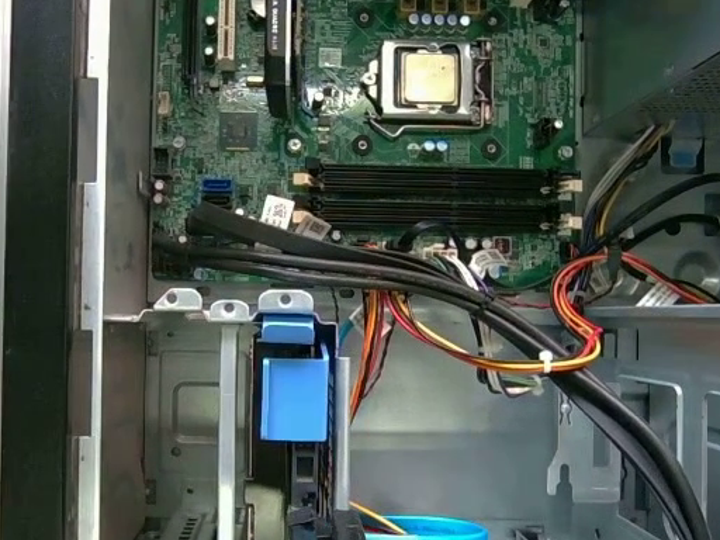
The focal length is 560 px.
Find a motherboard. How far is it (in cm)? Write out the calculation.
Location: (352, 106)
Endpoints: (155, 126), (575, 126)
Apparent size = 575 - 155 = 420 px
Actual size: about 24.4 cm
Distance = focal length * actual size / apparent size = 560 * 24.4 / 420 = 32.5 cm
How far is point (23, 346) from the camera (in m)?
0.16
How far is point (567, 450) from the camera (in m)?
0.28
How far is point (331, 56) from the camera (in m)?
0.32
